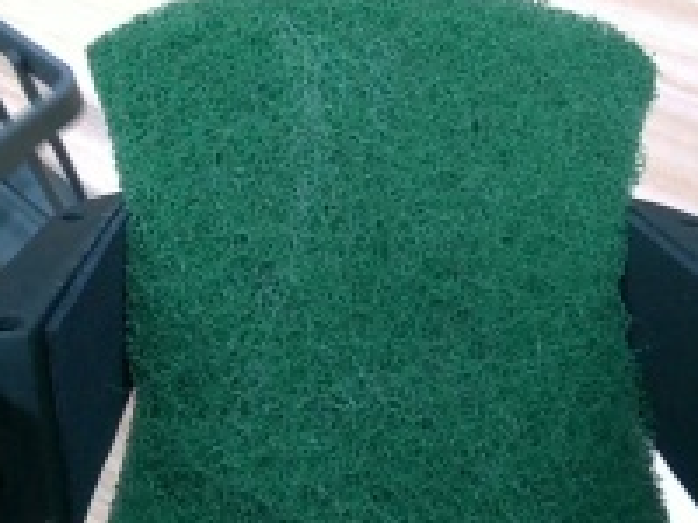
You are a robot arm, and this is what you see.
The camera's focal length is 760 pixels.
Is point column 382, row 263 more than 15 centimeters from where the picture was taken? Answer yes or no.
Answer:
no
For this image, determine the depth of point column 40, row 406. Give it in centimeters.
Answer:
Seen from the camera, point column 40, row 406 lies at a depth of 6.9 centimeters.
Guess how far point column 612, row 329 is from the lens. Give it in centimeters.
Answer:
Relative to the camera, point column 612, row 329 sits at a depth of 9.1 centimeters.
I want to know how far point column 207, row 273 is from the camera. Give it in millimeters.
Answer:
From where the picture was taken, point column 207, row 273 is about 87 millimeters away.
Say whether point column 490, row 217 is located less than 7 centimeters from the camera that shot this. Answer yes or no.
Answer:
no
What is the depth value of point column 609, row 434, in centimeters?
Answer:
The camera sees point column 609, row 434 at a depth of 8.7 centimeters.
